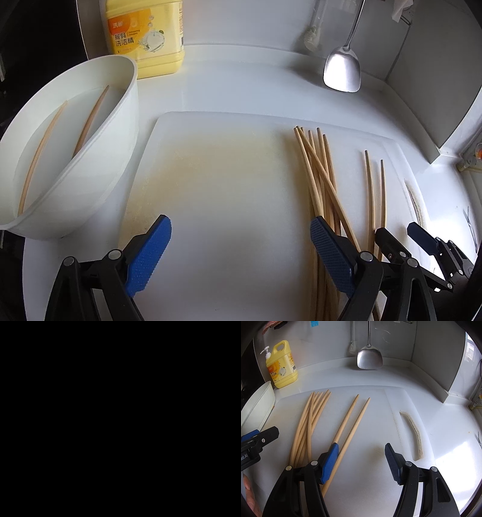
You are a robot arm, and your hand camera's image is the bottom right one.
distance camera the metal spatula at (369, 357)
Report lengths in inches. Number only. 10.6
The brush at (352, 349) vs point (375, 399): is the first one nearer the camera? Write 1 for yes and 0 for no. 0
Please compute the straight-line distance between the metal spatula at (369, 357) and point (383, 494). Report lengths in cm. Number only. 37.3
